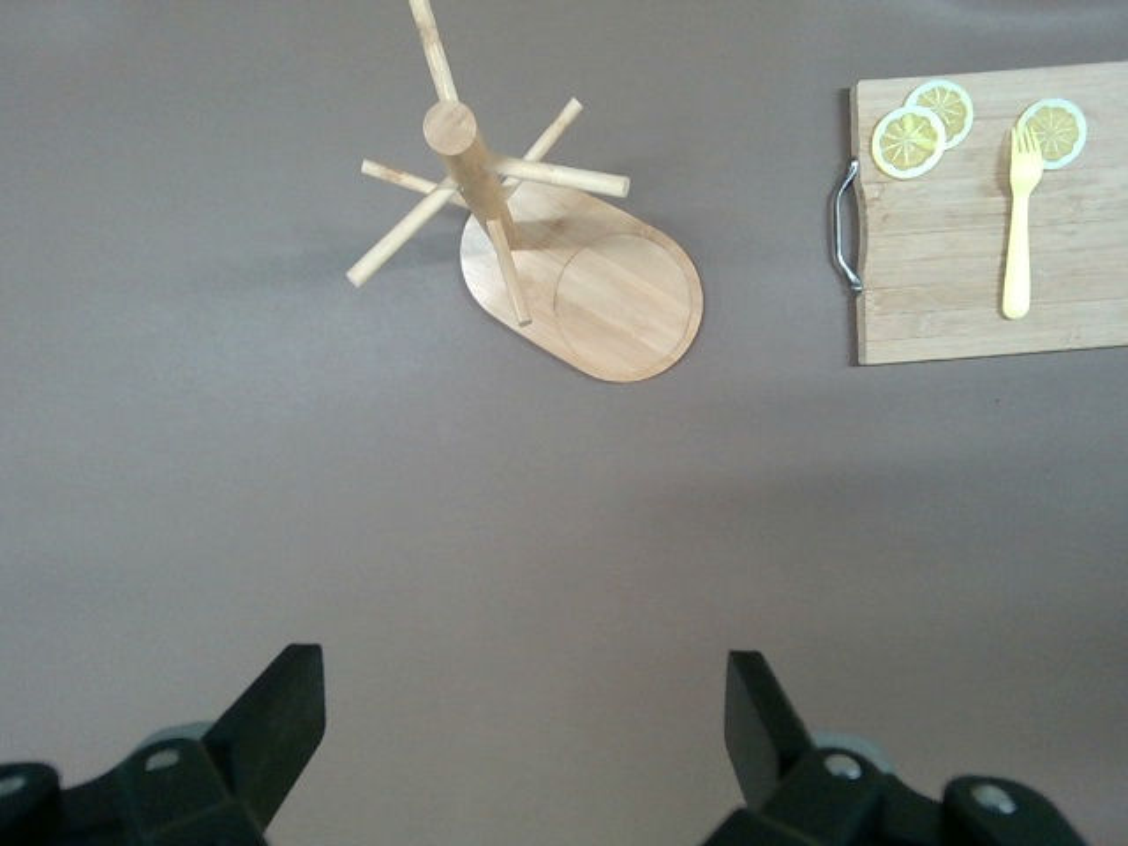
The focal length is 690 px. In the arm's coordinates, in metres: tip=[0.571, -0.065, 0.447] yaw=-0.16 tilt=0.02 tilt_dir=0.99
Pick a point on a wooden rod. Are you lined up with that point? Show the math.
Wooden rod: at (554, 175)
Going straight down, the gripper lands at: (554, 466)
Gap right in the image ≈ 0.008 m
Gap up in the image ≈ 0.176 m
Image right, in the arm's axes = (cos(yaw), sin(yaw)) = (cos(-0.16), sin(-0.16)) = (0.987, -0.159)
Image up, in the arm's axes = (-sin(yaw), cos(yaw)) = (0.159, 0.987)
Move = gap right × image right + gap up × image up = 0.008 × (0.987, -0.159) + 0.176 × (0.159, 0.987) = (0.036, 0.172) m
New position = tip + move = (0.571, -0.065) + (0.036, 0.172) = (0.607, 0.107) m
Length of the move = √(0.036² + 0.172²) = 0.176 m
Lined up (within 0.02 m)? 0.176 ≥ 0.02, so no
